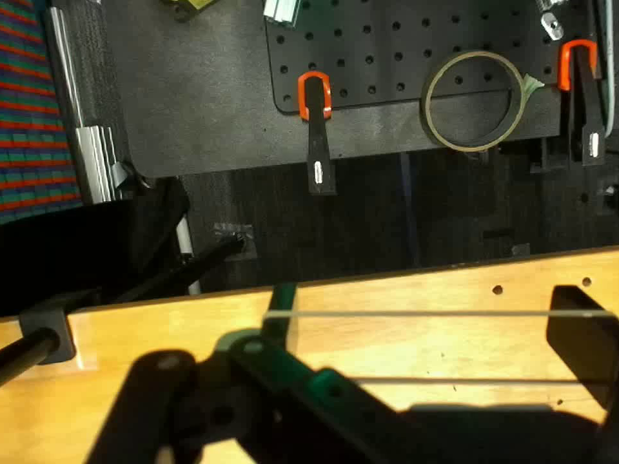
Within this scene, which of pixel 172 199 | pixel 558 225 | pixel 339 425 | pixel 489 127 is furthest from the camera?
pixel 172 199

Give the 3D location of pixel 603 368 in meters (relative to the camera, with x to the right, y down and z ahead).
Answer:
(0.080, 0.037, 0.124)

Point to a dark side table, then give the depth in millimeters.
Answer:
[199, 123], 455 millimeters

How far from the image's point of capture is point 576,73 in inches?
15.31

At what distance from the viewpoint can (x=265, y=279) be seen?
137.1cm

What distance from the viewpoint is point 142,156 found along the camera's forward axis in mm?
468

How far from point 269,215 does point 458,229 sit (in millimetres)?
529

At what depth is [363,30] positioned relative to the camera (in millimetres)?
417

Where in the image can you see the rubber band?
(431, 313)

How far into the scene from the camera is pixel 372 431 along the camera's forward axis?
0.080 meters

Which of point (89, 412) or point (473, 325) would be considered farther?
point (89, 412)

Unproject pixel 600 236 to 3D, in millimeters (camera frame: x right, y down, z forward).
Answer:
(782, 13, 1230)

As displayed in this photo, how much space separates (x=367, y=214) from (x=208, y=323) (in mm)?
886

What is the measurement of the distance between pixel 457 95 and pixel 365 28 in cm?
10.1

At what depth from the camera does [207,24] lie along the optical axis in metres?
0.436

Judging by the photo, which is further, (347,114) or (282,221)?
(282,221)

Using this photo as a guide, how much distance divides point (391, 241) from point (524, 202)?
372 millimetres

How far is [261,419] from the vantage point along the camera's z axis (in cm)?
11.6

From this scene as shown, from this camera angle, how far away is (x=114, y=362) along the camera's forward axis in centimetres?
48.8
